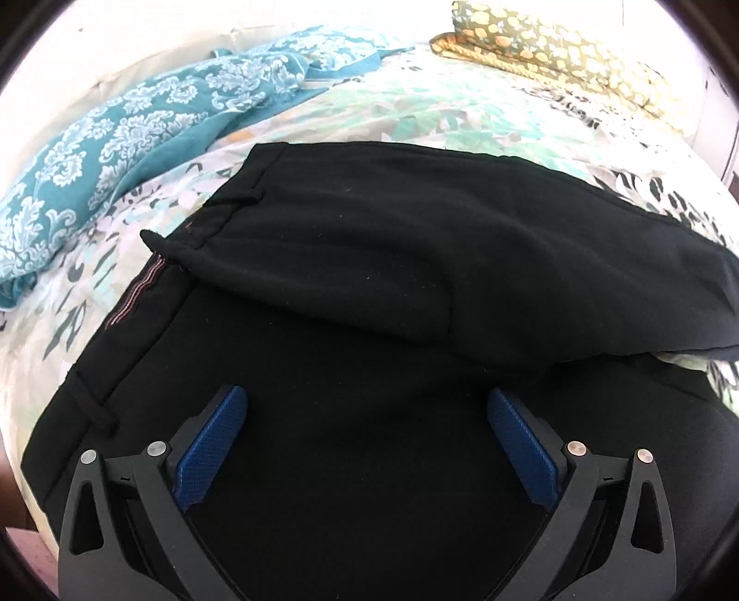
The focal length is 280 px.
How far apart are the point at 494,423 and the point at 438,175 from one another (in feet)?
0.502

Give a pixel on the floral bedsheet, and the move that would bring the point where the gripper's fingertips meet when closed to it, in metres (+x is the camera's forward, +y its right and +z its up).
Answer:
(439, 106), offset (0.184, 0.101, 0.311)

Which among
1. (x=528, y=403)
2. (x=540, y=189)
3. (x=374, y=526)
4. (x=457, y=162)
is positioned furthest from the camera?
(x=457, y=162)

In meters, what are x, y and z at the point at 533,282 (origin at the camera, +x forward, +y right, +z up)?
(0.096, 0.064, 0.009)

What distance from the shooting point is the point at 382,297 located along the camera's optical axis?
0.351ft

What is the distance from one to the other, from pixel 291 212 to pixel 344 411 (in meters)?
0.106

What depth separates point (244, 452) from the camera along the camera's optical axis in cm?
9.2

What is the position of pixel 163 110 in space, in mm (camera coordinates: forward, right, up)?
(265, -301, 291)

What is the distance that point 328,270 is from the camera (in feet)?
0.388

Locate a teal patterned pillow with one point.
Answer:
(129, 125)

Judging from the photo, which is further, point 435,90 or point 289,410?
point 435,90

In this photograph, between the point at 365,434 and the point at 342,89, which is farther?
the point at 342,89

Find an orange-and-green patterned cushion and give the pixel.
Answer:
(554, 50)

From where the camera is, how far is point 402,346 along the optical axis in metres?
0.107

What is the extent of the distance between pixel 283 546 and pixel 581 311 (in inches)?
5.58

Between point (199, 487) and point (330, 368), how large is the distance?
0.214 feet

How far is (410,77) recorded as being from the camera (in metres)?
0.446

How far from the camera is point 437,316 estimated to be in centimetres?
10.3

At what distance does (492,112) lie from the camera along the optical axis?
305 mm

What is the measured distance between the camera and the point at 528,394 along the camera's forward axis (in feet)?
0.330
